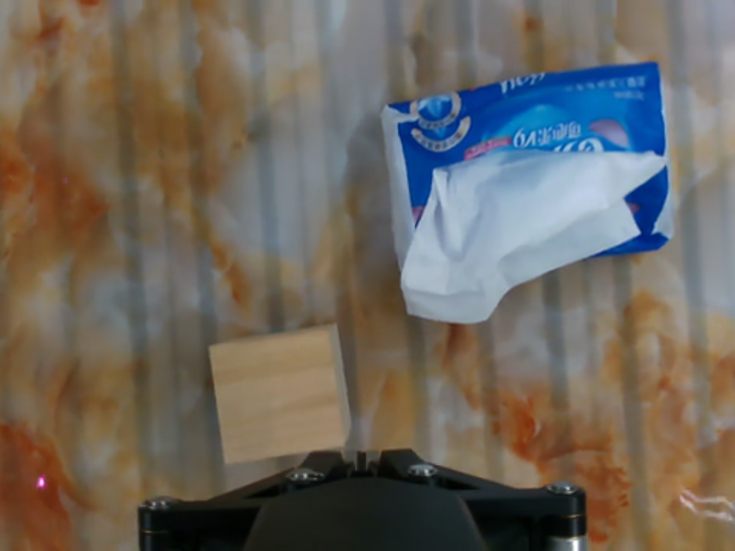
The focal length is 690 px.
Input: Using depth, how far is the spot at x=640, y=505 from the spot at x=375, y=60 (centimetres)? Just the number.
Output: 29.7
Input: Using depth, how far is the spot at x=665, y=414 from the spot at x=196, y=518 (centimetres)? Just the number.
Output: 33.8
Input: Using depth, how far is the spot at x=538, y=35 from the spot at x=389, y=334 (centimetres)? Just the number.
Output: 19.2
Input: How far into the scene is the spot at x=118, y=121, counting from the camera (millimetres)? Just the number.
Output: 407
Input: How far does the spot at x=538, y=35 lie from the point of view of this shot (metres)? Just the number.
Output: 0.401
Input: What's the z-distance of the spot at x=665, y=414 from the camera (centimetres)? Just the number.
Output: 39.5
